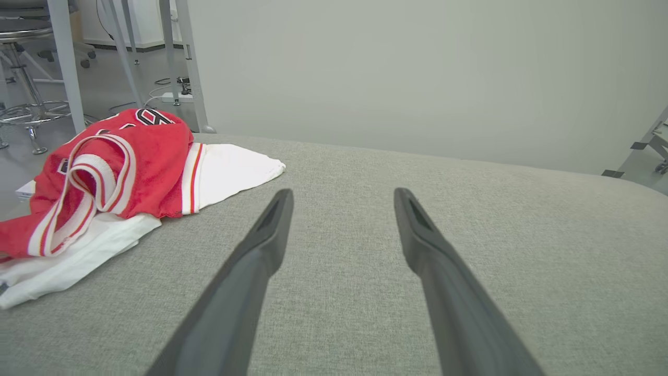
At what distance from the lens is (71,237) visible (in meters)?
0.212

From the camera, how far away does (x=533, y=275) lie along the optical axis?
0.815 ft

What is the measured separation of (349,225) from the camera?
28.1 cm

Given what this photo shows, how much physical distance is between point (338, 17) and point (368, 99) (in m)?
0.194

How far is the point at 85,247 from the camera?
0.207 meters

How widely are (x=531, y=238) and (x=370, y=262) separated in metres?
0.204

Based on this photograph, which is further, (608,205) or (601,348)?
(608,205)

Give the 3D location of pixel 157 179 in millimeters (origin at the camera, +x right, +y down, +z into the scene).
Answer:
(-189, 1, 271)

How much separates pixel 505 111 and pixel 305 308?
2.213 feet

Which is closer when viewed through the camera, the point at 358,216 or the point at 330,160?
the point at 358,216

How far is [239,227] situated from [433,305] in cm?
23.4

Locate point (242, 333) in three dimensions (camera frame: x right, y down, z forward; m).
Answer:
(-0.022, 0.039, 0.063)

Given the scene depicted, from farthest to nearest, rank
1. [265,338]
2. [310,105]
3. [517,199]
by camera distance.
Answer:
[310,105], [517,199], [265,338]

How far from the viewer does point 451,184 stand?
1.229ft

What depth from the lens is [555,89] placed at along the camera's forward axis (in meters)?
0.581

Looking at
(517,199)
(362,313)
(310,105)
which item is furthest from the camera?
(310,105)

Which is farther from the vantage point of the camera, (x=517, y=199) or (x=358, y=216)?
(x=517, y=199)

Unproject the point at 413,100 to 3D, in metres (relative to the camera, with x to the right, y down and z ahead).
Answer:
(0.201, -0.196, 0.631)

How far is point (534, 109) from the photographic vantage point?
0.613m

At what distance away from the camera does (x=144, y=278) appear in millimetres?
211

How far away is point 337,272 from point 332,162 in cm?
19.7

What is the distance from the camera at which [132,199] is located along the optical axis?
0.801 feet

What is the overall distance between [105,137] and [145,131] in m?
0.057
